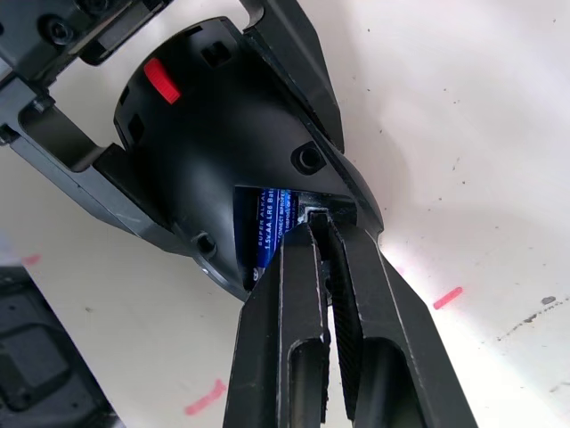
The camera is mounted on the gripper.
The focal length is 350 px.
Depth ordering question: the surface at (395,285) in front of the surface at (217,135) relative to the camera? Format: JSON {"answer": true}
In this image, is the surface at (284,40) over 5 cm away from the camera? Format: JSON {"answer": true}
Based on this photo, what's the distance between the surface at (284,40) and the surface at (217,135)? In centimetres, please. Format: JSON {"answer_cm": 3.4}
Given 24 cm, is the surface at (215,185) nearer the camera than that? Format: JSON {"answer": true}
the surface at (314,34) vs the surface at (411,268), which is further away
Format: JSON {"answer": "surface at (411,268)"}
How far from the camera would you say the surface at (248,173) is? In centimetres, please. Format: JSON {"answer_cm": 10.4}
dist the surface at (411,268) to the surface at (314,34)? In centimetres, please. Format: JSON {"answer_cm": 8.6}
